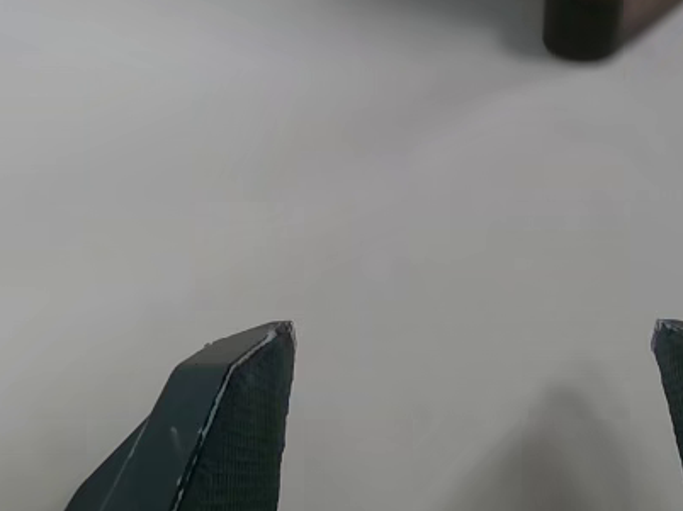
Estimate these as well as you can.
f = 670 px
camera depth of the spot at <549, 499>: 100 millimetres
camera depth of the spot at <277, 347>: 97 millimetres
camera depth of the spot at <140, 440>: 69 millimetres
camera depth of the spot at <536, 406>: 111 millimetres
camera depth of the spot at <551, 457>: 104 millimetres
camera depth of the spot at <204, 503>: 66 millimetres
